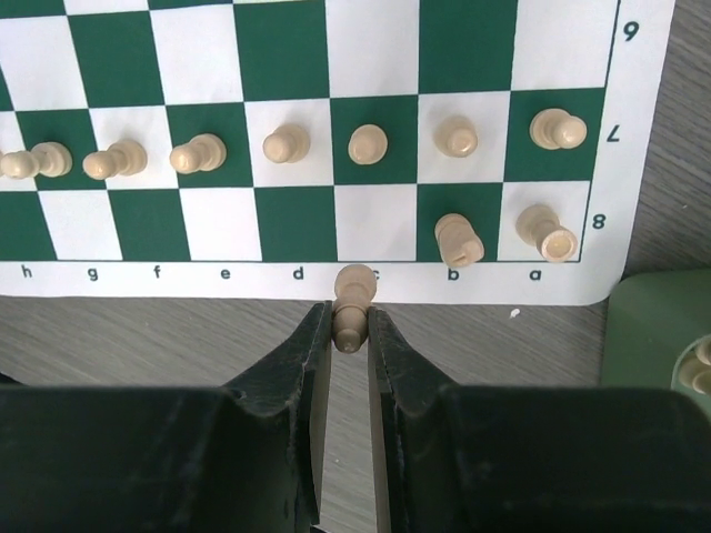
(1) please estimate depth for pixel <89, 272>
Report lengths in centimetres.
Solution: Around 22.5 centimetres
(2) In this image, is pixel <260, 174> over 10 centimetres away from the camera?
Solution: Yes
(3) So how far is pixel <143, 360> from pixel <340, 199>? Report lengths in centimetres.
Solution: Around 14.8 centimetres
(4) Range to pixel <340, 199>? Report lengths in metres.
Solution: Around 0.197 metres
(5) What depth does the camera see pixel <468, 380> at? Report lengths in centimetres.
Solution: Around 22.6 centimetres
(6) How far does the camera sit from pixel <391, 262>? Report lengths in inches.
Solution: Around 8.1 inches
